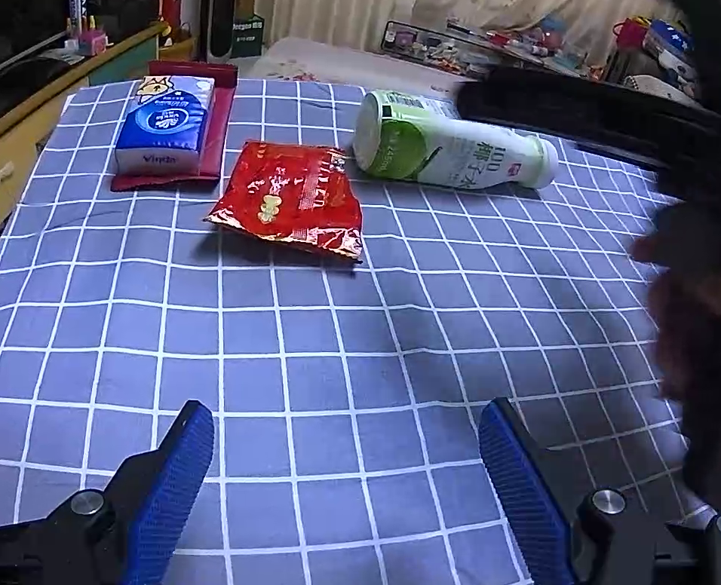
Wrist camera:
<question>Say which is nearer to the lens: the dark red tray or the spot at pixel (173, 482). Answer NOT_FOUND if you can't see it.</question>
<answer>The spot at pixel (173, 482).</answer>
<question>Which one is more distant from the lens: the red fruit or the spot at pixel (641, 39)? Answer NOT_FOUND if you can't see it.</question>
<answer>NOT_FOUND</answer>
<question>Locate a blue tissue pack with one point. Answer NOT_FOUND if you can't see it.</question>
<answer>(164, 126)</answer>
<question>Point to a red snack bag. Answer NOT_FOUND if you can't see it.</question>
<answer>(289, 201)</answer>
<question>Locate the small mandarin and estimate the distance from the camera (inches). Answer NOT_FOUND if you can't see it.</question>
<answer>NOT_FOUND</answer>
